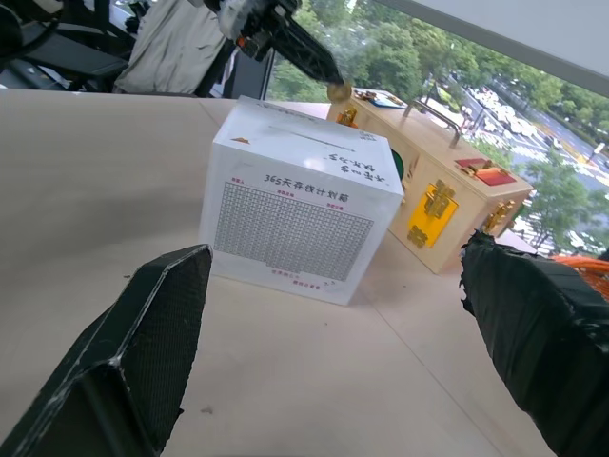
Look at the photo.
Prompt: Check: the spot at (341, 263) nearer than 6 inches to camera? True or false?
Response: False.

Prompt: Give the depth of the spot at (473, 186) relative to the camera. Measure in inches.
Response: About 16.2 inches.

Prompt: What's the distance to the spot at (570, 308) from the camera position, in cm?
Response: About 6.5 centimeters.

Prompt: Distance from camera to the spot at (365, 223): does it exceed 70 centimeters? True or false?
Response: False.

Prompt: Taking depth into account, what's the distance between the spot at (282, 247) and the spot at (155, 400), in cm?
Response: About 27.8 centimeters.

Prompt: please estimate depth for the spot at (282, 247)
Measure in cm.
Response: About 34.6 centimeters.

